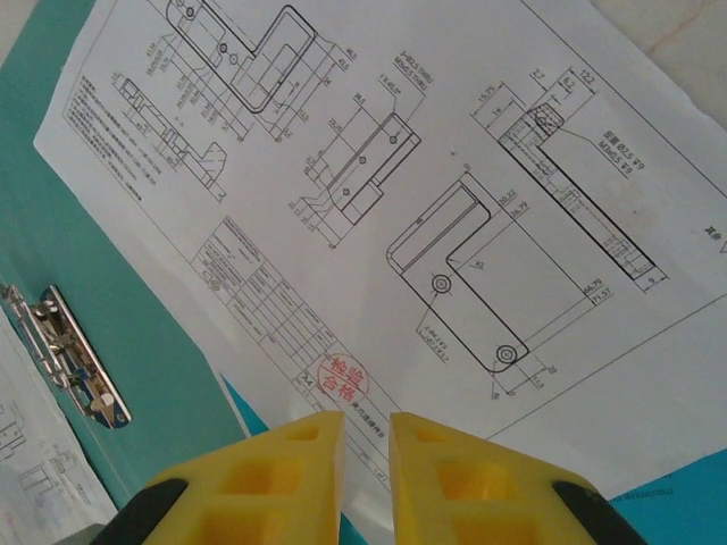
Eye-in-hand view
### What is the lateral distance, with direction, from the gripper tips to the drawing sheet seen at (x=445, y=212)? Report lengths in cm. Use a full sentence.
The side offset from the fingertips to the drawing sheet seen at (x=445, y=212) works out to 2.8cm right.

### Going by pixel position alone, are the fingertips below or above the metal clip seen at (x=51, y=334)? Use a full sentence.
The fingertips appear below the metal clip seen at (x=51, y=334) in the photo.

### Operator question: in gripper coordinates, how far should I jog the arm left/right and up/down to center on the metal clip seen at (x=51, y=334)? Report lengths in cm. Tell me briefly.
Move the gripper 19.7cm left and 8.7cm down.

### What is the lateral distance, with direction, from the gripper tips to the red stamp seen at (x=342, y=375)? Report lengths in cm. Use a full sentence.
The side offset from the fingertips to the red stamp seen at (x=342, y=375) works out to 1.1cm left.

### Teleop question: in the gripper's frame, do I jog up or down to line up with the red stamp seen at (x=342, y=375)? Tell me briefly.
Move the gripper down.

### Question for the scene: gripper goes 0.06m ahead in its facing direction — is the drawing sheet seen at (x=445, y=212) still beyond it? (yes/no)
yes

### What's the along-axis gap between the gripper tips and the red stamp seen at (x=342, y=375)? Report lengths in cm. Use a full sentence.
The forward distance from the fingertips along the gripper's pointing direction to the red stamp seen at (x=342, y=375) is 8.9cm.

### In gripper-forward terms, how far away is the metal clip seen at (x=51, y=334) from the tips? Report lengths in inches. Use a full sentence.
Projected onto the approach axis, the distance from the fingertips to the metal clip seen at (x=51, y=334) comes to 6.3in.

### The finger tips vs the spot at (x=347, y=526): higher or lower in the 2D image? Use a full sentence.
In the 2D image, the finger tips appear higher than the spot at (x=347, y=526).

